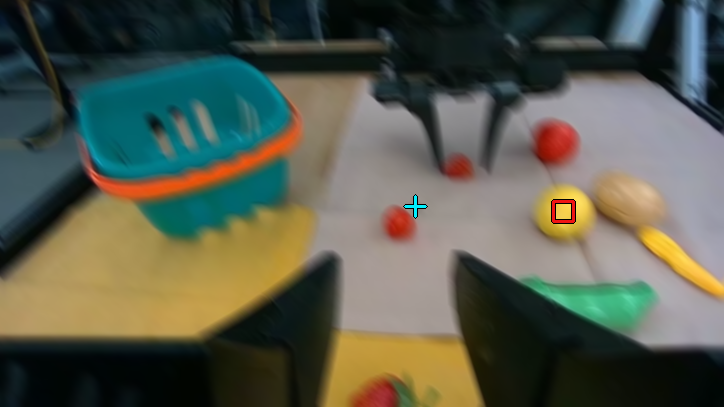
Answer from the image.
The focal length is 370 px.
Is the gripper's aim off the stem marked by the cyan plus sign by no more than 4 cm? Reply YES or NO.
NO

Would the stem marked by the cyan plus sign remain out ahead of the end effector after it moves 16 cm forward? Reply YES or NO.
YES

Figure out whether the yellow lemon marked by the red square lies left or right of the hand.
right

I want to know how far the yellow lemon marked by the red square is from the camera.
29 cm

